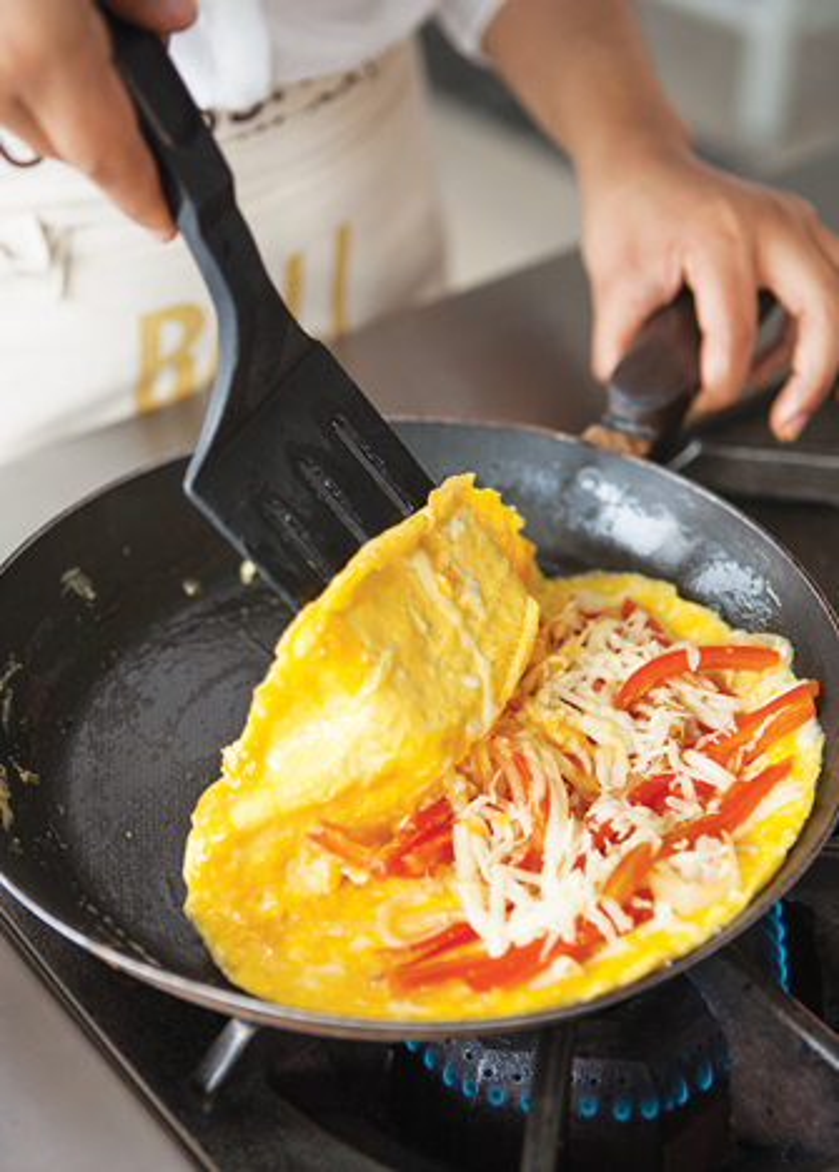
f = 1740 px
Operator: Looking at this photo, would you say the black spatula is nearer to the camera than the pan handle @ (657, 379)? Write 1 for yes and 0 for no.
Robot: 1
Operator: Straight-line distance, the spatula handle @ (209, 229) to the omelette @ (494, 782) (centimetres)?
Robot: 19.8 cm
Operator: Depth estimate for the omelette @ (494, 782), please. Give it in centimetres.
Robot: 56.8 cm
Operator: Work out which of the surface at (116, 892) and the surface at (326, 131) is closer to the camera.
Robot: the surface at (116, 892)
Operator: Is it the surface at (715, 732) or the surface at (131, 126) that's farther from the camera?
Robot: the surface at (715, 732)
